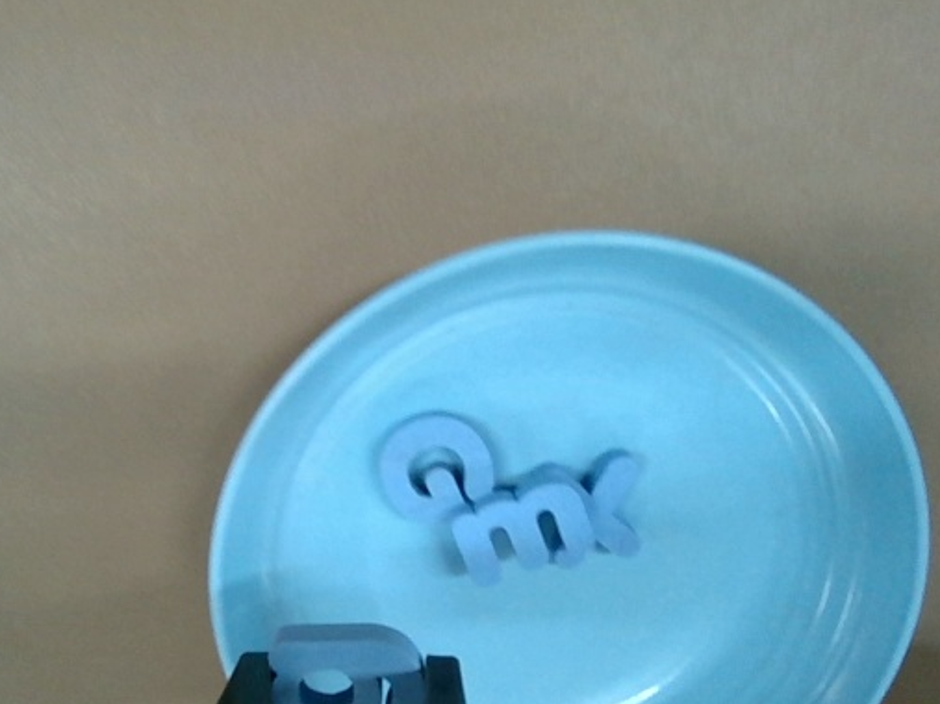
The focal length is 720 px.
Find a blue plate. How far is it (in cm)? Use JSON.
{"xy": [724, 658], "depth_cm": 22.6}
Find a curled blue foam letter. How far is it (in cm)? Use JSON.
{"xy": [364, 651], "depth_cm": 15.0}
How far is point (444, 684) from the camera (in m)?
0.145
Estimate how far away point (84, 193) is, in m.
0.194
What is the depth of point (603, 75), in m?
0.185
